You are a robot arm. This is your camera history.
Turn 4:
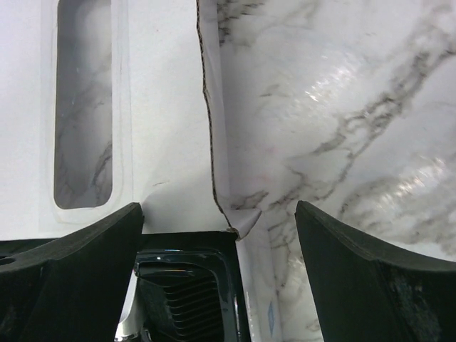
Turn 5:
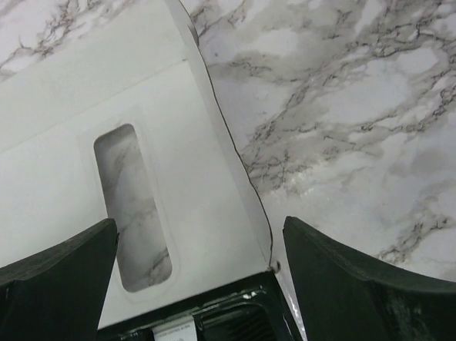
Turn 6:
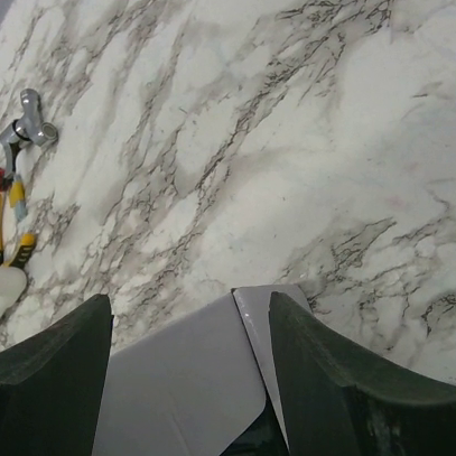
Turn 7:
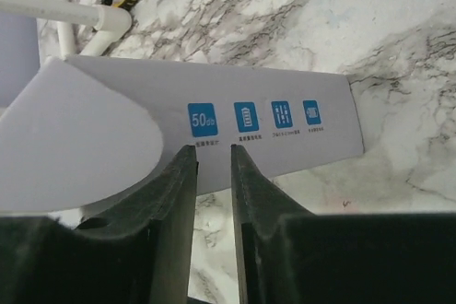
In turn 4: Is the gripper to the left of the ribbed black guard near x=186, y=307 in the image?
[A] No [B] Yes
[A]
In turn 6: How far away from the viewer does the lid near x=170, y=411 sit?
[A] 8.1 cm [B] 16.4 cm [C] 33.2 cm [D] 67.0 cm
[B]
